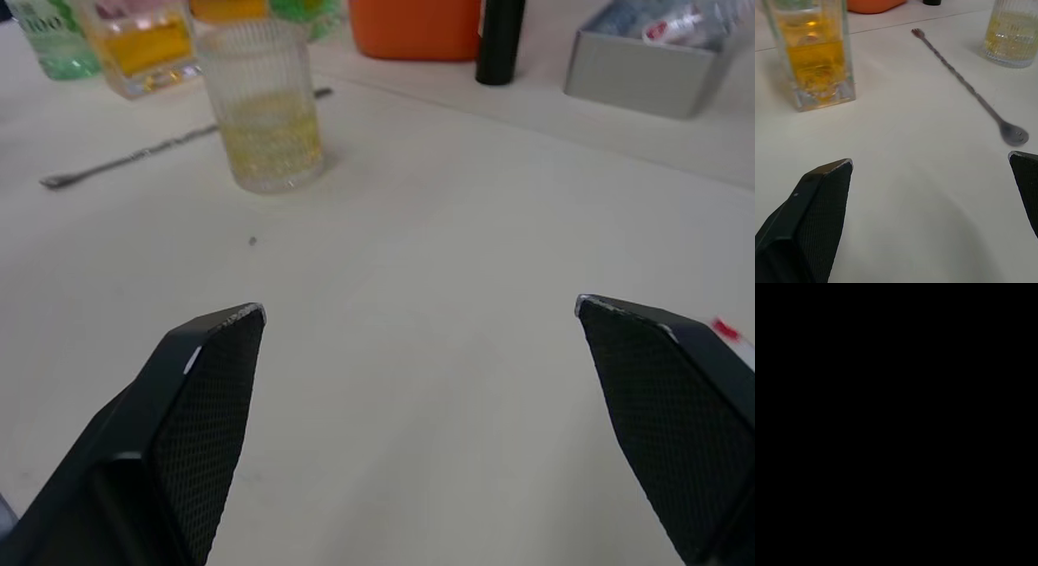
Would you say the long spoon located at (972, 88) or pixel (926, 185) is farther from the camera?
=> the long spoon located at (972, 88)
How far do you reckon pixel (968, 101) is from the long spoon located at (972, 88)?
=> 2.5 cm
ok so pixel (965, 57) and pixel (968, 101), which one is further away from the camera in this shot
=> pixel (965, 57)
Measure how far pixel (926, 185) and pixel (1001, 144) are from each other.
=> 7.7 cm
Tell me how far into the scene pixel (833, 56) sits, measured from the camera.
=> 19.3 cm
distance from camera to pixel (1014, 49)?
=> 26.3 cm
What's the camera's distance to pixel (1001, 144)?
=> 18.8 cm
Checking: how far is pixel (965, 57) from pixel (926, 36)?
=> 7.7 cm
